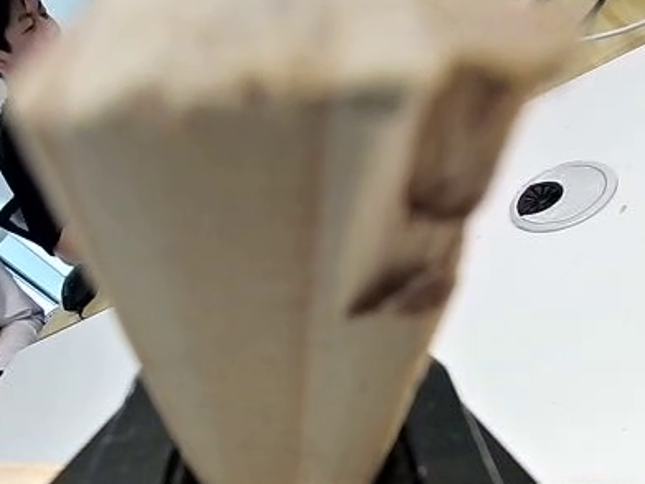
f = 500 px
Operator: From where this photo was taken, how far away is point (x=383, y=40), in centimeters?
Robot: 3.9
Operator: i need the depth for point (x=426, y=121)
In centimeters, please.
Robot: 3.9
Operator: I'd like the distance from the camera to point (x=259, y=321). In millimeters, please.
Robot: 46
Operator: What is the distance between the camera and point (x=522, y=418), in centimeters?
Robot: 22.4
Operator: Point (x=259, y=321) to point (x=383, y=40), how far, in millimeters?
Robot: 25
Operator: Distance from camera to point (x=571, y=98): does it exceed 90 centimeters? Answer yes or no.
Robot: No
